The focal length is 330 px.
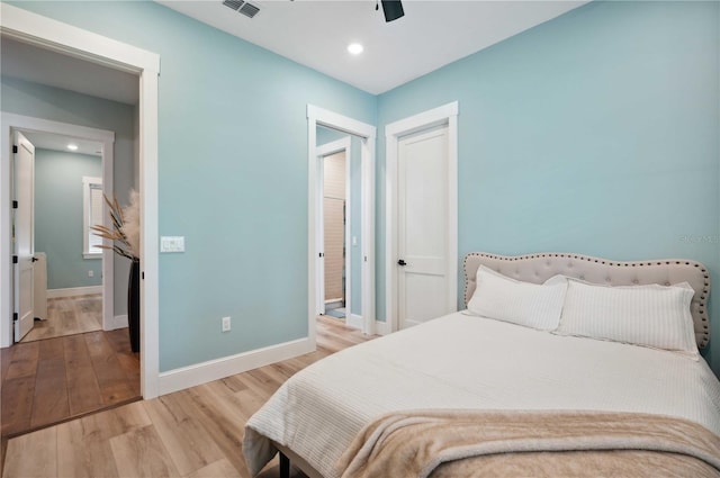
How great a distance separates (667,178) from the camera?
2.10 m

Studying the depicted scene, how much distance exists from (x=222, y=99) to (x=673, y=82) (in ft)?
10.4

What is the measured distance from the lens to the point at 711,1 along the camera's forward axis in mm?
1948

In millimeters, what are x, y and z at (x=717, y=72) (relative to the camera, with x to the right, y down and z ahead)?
(2086, -972, 1936)

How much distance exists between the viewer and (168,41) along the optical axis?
243 cm

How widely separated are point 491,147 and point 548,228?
0.87 meters

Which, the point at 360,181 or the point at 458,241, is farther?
the point at 360,181

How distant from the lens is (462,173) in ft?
10.3

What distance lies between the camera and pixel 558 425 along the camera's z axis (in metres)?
1.03

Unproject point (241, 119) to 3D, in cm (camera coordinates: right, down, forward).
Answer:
(-101, -101, 282)

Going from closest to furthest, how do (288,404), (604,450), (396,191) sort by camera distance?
(604,450), (288,404), (396,191)

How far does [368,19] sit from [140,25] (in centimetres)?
162

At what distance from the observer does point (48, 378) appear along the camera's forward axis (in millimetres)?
2680

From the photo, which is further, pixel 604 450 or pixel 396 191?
pixel 396 191

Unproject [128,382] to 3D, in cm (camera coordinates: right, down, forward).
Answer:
(-182, 113, 261)

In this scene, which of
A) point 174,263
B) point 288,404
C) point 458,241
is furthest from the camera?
point 458,241

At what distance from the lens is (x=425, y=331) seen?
2.17 metres

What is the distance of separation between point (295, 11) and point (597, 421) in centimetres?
295

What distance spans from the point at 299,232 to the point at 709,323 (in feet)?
9.81

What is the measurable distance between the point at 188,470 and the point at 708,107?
11.5 feet

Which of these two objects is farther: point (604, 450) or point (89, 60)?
point (89, 60)

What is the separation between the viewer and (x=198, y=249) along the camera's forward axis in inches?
102

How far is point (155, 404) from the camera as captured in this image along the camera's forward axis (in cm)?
227
